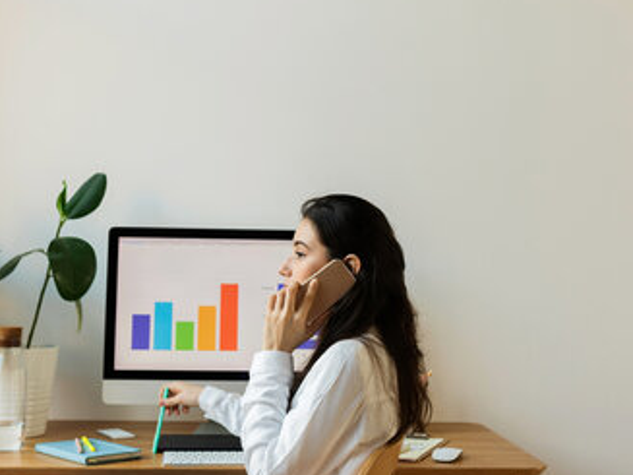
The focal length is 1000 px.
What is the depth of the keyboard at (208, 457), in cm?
218.6
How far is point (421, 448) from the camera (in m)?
2.321
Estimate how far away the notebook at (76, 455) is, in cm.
218.2
